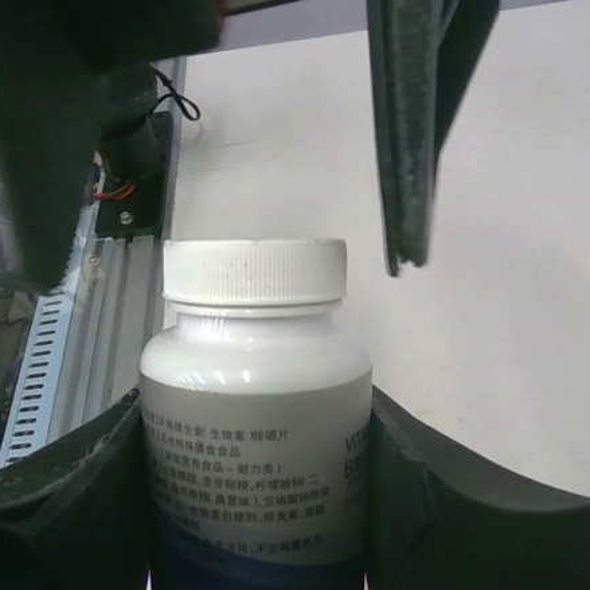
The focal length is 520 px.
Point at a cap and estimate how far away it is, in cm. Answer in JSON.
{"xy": [206, 272], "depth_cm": 9.7}
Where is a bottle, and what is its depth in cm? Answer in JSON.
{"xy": [257, 390], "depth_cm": 9.3}
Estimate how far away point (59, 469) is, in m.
0.083
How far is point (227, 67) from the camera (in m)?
0.685
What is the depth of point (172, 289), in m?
0.103
